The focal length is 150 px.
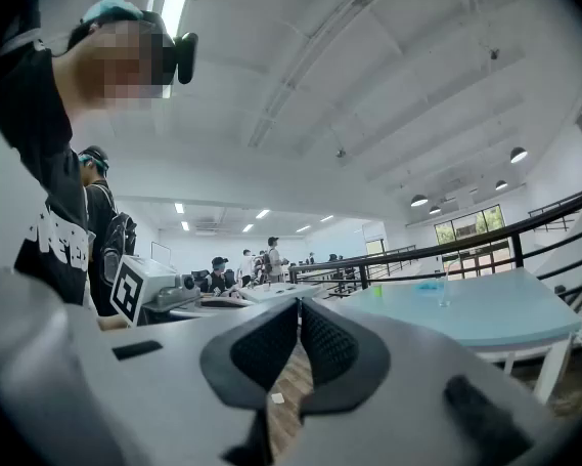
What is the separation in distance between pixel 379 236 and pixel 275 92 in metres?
5.67

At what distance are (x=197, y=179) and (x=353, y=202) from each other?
4.12 m

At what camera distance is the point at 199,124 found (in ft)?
7.53

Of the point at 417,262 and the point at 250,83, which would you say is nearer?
the point at 250,83

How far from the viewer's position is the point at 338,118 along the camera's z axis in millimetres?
2538

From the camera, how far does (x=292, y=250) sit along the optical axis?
20.117 ft

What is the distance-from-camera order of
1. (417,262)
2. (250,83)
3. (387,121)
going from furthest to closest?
(417,262) → (387,121) → (250,83)

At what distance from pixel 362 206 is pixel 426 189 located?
13.797ft

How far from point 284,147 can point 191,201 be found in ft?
7.87

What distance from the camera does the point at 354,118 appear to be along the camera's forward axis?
8.825 feet

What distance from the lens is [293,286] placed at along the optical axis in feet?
7.38

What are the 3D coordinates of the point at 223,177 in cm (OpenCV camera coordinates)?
(-130.5, -104.9, 273.4)

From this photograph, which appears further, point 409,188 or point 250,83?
point 409,188

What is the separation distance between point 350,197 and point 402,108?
2.76m

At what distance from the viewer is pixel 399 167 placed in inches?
172.22

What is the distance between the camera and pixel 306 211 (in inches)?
146.94

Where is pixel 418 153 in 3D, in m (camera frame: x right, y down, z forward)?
(3.923, -2.411, 3.527)

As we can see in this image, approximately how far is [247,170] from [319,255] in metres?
4.18

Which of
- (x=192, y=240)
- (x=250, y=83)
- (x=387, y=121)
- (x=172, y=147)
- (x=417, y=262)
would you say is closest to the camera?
(x=250, y=83)

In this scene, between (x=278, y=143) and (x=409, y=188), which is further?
(x=409, y=188)

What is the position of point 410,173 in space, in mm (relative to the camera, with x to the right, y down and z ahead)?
(4571, -2225, 4721)

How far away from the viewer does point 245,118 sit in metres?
2.37

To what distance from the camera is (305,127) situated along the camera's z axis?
2856mm
